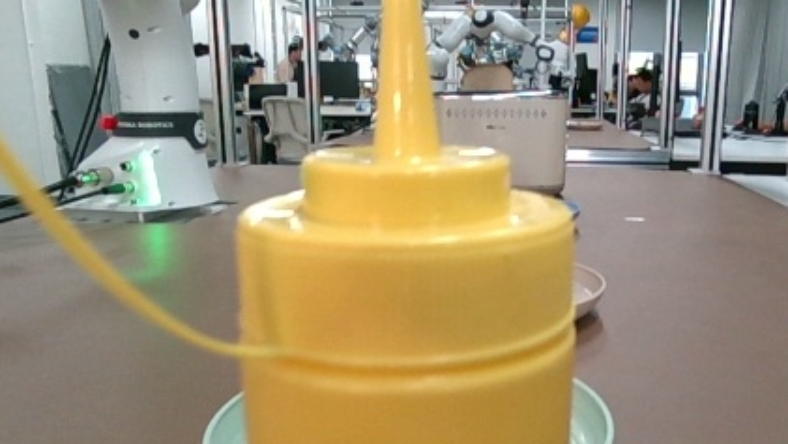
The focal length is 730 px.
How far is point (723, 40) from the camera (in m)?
1.70
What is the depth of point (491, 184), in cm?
11.5
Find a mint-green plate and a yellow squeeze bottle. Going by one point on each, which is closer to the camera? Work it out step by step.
Mint-green plate: pixel (592, 429), depth: about 37.7 cm
Yellow squeeze bottle: pixel (408, 280), depth: about 10.5 cm
Comparison: 10.5 < 37.7
Closer to the camera: yellow squeeze bottle
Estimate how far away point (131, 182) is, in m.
1.04
